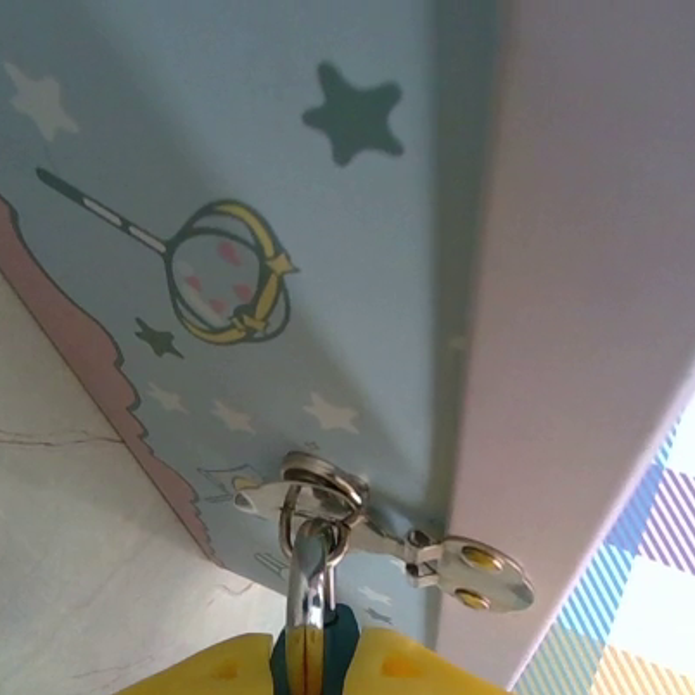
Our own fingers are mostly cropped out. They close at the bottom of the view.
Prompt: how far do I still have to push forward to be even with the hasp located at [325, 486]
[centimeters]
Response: 0.6

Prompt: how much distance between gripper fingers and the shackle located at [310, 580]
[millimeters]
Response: 16

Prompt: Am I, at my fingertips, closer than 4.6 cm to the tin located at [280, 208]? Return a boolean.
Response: false

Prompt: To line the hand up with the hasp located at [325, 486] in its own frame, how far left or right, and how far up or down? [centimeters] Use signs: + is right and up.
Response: 0.2, 2.6

